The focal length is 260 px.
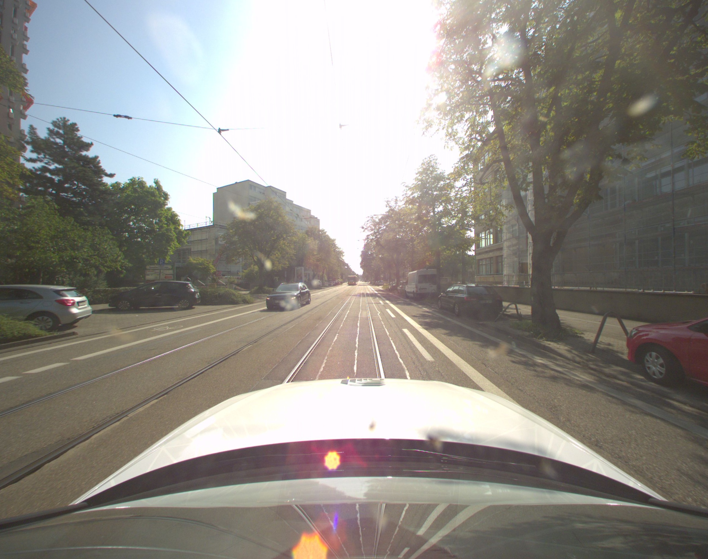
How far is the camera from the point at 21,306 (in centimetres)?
784

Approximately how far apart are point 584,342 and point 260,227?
2805cm

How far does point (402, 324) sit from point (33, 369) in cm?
833

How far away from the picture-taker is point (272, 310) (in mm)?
14036

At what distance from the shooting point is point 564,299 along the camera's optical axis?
12074 millimetres

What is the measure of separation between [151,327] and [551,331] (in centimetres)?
1251

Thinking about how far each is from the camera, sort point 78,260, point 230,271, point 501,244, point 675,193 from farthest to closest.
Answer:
point 230,271
point 501,244
point 78,260
point 675,193

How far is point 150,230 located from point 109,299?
17333 millimetres

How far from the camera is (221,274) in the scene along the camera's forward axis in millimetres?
45936

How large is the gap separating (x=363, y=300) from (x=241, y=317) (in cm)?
990

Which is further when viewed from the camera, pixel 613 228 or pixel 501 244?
pixel 501 244

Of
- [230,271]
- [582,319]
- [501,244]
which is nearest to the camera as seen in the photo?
[582,319]

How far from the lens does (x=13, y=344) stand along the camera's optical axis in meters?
6.32

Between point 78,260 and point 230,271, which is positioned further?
point 230,271

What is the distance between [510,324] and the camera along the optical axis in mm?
8504

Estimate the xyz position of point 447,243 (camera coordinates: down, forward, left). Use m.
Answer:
(-2.30, 18.17, -6.08)

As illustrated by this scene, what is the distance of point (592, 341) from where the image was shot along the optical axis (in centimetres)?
629

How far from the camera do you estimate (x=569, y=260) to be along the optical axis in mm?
23499

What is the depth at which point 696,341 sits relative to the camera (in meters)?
3.61

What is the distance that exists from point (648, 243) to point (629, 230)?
4.71ft

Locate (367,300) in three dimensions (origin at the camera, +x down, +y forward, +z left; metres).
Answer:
(1.72, 20.27, -0.64)

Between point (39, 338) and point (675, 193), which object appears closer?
point (39, 338)

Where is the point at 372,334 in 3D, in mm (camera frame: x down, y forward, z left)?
(1600, 7539, -400)
